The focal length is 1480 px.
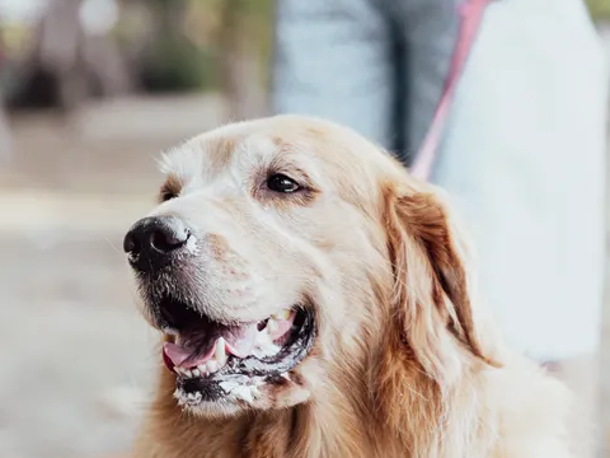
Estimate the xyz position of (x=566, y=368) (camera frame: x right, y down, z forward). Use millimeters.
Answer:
(529, 282, 3021)

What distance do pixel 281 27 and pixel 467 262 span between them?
826 mm

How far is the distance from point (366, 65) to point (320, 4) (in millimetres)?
156

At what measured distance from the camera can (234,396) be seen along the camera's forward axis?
2.24m

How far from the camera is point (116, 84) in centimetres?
2177

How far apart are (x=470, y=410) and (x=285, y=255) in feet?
1.27

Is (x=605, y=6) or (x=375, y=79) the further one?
(x=605, y=6)

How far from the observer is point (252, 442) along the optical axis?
240cm

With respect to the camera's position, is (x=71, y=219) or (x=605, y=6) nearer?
(x=71, y=219)

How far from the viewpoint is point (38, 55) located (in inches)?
774

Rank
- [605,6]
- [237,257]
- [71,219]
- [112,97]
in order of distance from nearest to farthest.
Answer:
[237,257], [71,219], [605,6], [112,97]

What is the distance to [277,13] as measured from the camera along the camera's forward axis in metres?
3.04

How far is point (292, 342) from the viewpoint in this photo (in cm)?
237

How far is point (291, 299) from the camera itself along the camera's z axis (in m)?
2.34

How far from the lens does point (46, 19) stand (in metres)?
18.8

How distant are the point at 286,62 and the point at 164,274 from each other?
0.89 m

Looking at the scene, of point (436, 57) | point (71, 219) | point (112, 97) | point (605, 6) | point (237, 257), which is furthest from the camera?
point (112, 97)

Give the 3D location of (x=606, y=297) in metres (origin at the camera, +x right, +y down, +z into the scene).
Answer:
(1.60, 0.36, 7.89)

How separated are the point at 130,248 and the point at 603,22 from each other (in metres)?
13.2

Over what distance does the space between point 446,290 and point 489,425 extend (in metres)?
0.23

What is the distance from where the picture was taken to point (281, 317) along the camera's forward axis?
2.36 meters

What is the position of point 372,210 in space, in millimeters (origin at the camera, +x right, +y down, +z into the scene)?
(112, -30, 2438)

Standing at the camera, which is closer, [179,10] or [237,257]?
[237,257]
